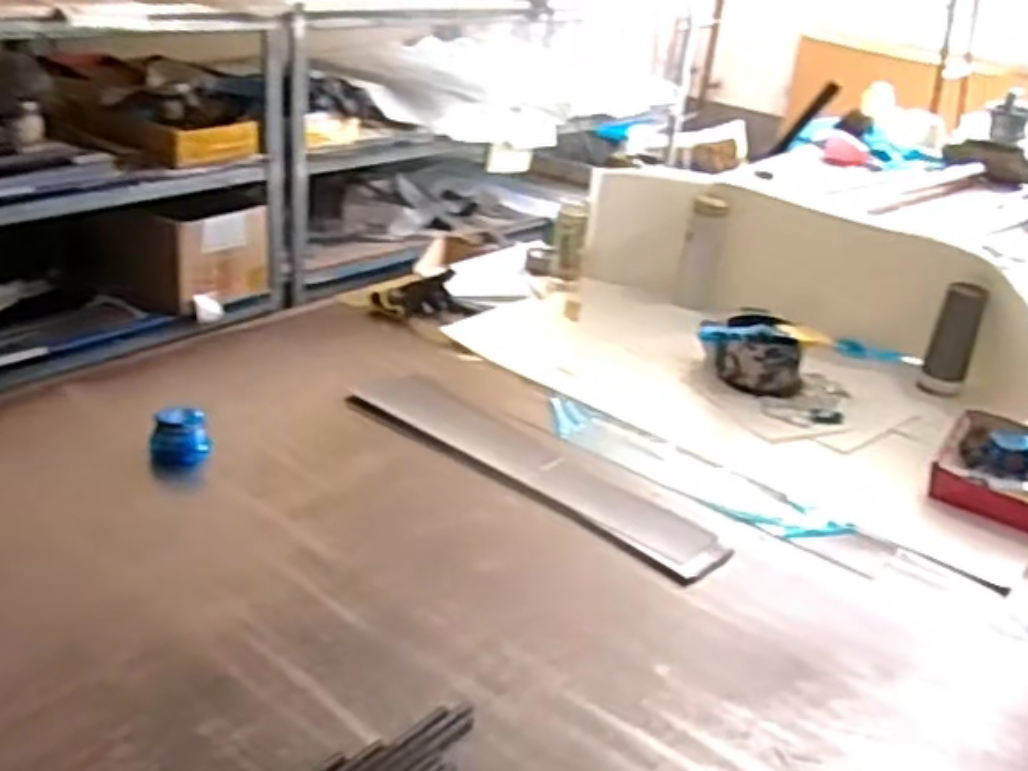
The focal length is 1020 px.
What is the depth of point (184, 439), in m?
1.224
